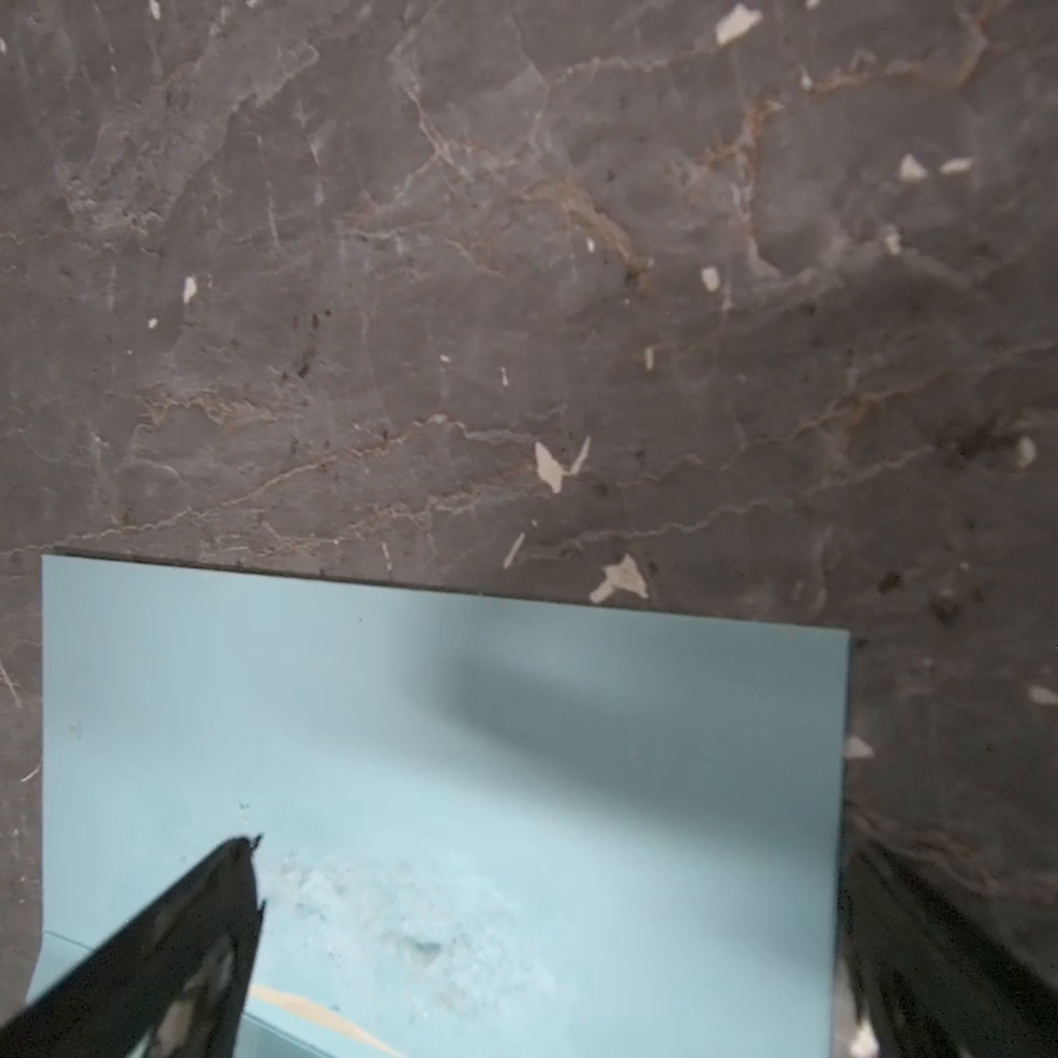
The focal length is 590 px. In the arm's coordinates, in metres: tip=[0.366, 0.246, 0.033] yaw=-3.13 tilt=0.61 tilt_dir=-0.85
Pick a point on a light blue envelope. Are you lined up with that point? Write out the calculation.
Light blue envelope: at (540, 791)
Spot straight below the gripper: (593, 807)
Gap right in the image ≈ -0.011 m
Gap up in the image ≈ 0.001 m
Image right, in the arm's axes = (cos(yaw), sin(yaw)) = (cos(-3.13), sin(-3.13)) = (-1.000, -0.012)
Image up, in the arm's axes = (-sin(yaw), cos(yaw)) = (0.012, -1.000)
Move = gap right · image right + gap up · image up = -0.011 · (-1.000, -0.012) + 0.001 · (0.012, -1.000) = (0.011, -0.001) m
New position = tip + move = (0.366, 0.246) + (0.011, -0.001) = (0.377, 0.245) m
Length of the move = √(0.011² + (-0.001)²) = 0.011 m
Lined up (within 0.02 m)? 0.011 < 0.02, so yes
